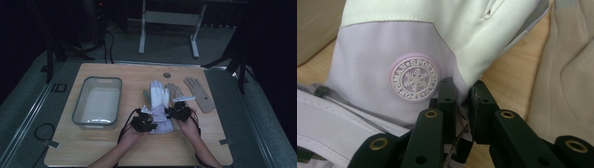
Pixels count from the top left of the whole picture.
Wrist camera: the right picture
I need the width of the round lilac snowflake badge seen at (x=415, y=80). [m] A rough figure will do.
0.03 m
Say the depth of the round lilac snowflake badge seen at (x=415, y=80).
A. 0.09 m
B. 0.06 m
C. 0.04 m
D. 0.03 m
A. 0.09 m
